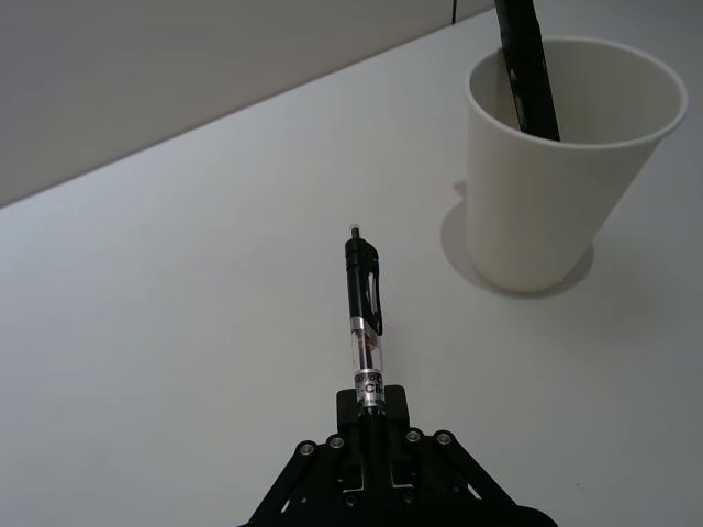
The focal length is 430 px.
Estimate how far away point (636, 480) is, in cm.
19.6
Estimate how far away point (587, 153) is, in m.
0.15
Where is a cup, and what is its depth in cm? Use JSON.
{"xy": [540, 194], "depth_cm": 18.2}
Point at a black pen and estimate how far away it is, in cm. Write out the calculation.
Position in the image: (363, 257)
Endpoints: (350, 320), (381, 318)
Size in pixels = sqrt((381 - 350)^2 + (320 - 318)^2) = 31 px
Actual size: about 1.3 cm
Depth = focal length * actual size / size in pixels = 430 * 1.3 / 31 = 18.0 cm
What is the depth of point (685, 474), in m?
0.20
